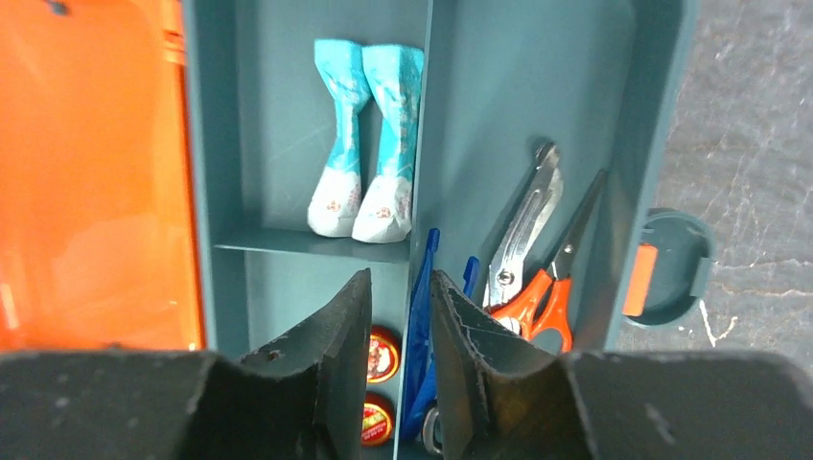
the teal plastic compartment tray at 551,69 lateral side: right
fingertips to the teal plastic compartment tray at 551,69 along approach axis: 6 centimetres
